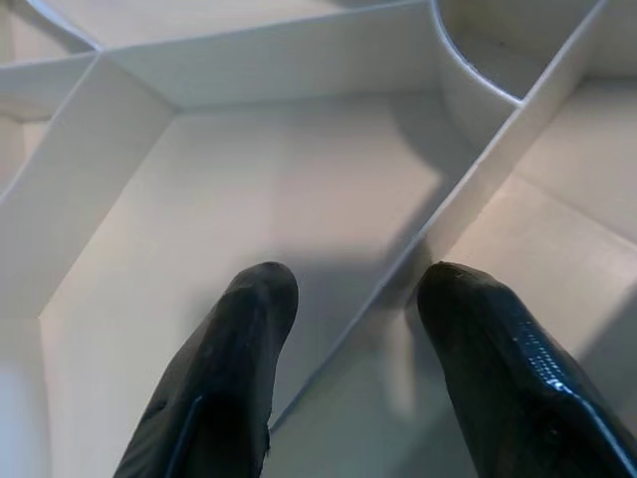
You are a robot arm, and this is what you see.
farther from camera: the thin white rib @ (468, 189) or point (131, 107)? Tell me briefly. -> Point (131, 107), by depth.
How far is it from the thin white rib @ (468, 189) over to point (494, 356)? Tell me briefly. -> About 4.5 centimeters.
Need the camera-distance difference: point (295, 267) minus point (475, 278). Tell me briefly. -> 4.6 centimeters.
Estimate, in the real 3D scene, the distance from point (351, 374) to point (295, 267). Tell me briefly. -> Around 3.7 centimeters.
